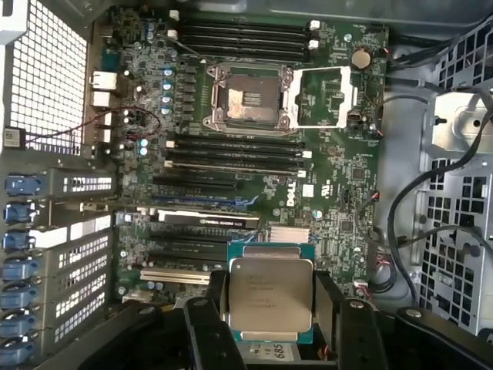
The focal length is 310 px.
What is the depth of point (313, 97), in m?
0.332
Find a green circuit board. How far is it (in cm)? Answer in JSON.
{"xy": [226, 138], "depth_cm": 33.0}
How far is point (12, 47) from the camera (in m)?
0.187
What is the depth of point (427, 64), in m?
0.348
